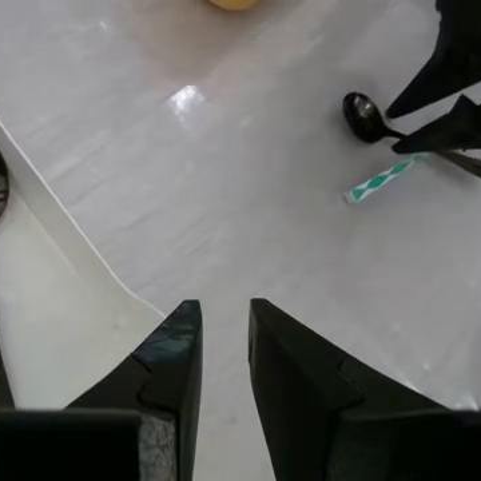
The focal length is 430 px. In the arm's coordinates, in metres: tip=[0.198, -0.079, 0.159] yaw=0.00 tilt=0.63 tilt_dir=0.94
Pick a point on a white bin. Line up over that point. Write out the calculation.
White bin: pixel (82, 289)
Where the gripper would land: (88, 313)
Gap right in the image ~ -0.003 m
Gap up in the image ~ 0.015 m
Image right, in the arm's axes = (cos(yaw), sin(yaw)) = (cos(0.00), sin(0.00)) = (1.000, 0.000)
Image up, in the arm's axes = (-sin(yaw), cos(yaw)) = (0.000, 1.000)
Move = gap right * image right + gap up * image up = -0.003 * (1.000, 0.000) + 0.015 * (0.000, 1.000) = (-0.003, 0.015) m
Target = tip + move = (0.198, -0.079) + (-0.003, 0.015) = (0.195, -0.064) m
Length of the move = sqrt((-0.003)**2 + 0.015**2) = 0.015 m
Lined up to begin with (within 0.02 m)? 0.015 < 0.02, so yes
